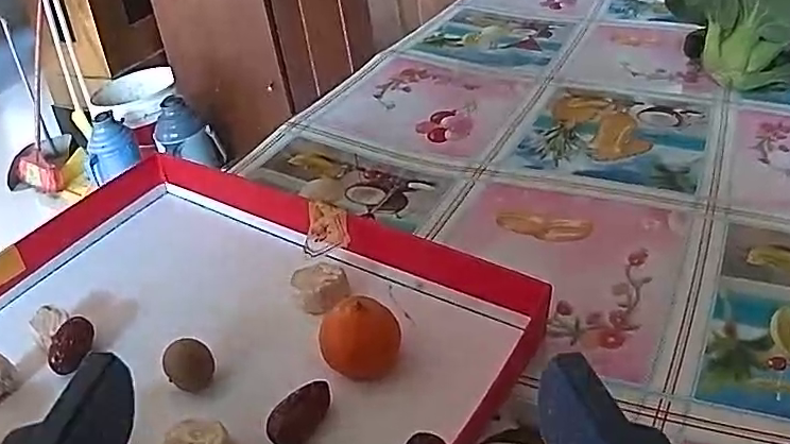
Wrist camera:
<question>What's the tangerine at 357,333's width? Tell me briefly.</question>
<answer>Approximately 33 mm.</answer>
<question>Checking: how far is the tangerine at 357,333 from the red-rimmed white tray at 174,252? Tell me briefly.</question>
<answer>Looks like 145 mm.</answer>
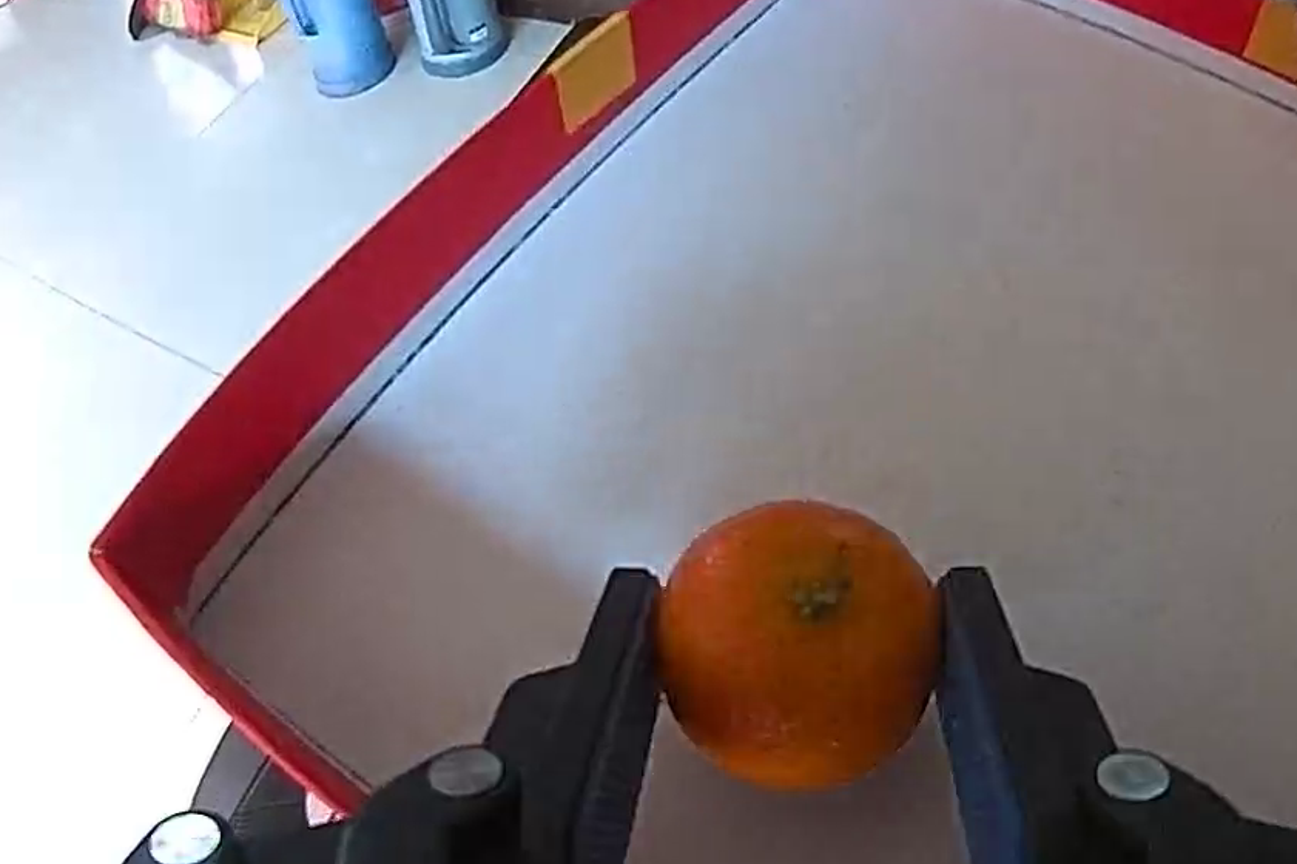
<question>What's the orange at 798,622's width? Tell me briefly.</question>
<answer>Approximately 33 mm.</answer>
<question>Checking: how far is the shallow red-rimmed white box at 935,210 from the orange at 798,622? Tell me briefly.</question>
<answer>Looks like 115 mm.</answer>
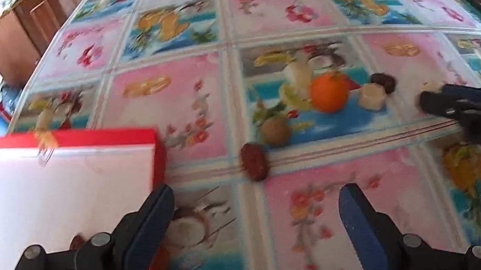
<question>Checking: how far is the dark brown date-like fruit at 254,159 from the orange at 329,91? Tell me briefly.</question>
<answer>Looks like 79 mm.</answer>
